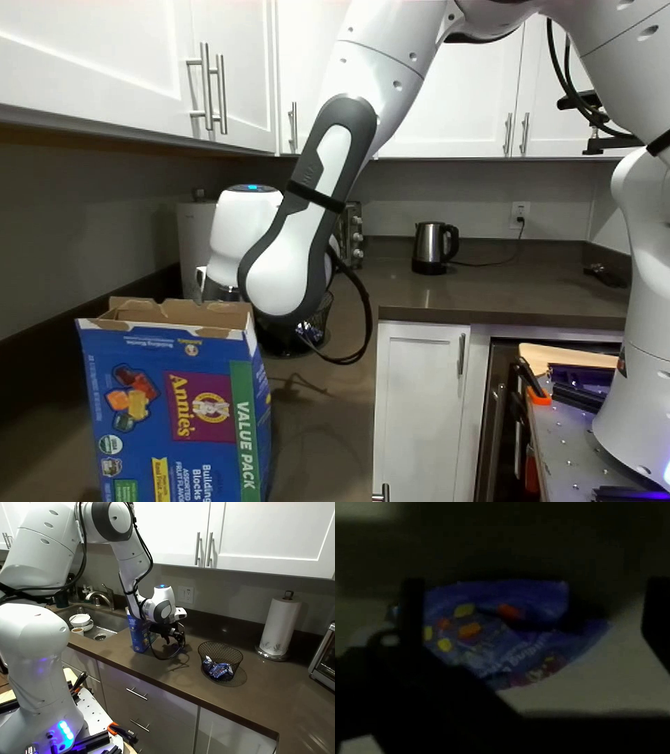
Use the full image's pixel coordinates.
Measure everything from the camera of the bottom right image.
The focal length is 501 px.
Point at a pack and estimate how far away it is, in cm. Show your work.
Location: (508, 636)
Edges: (513, 578), (516, 686)
Size in pixels = sqrt((516 - 513)^2 + (686 - 578)^2) = 108 px
Real size ≈ 4.0 cm
Distance from the camera = focal length * real size / size in pixels = 501 * 4.0 / 108 = 18.6 cm
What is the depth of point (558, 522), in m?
0.18
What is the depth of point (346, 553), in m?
0.19
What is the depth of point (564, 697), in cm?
23.0
